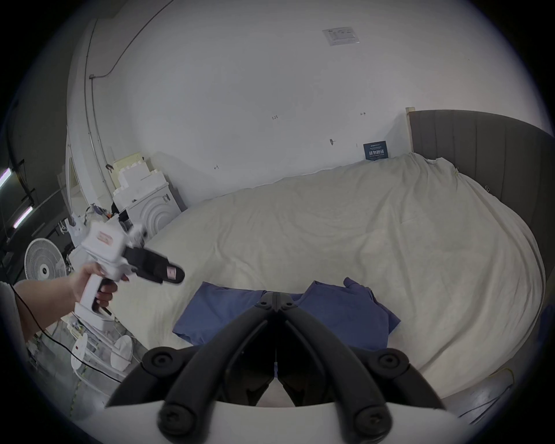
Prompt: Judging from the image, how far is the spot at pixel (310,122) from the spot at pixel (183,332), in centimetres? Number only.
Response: 125.8

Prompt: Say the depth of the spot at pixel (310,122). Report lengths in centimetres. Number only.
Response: 98.8

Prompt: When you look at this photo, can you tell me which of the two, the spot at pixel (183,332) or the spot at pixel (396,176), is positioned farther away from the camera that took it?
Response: spot at pixel (396,176)

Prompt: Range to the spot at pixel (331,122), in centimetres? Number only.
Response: 95.1

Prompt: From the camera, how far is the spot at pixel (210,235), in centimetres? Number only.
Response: 70.8

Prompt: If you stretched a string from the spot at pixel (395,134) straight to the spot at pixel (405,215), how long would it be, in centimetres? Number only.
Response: 89.9

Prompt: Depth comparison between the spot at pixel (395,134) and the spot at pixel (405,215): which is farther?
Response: spot at pixel (395,134)

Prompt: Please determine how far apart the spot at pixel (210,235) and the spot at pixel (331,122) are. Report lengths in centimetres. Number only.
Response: 103.4

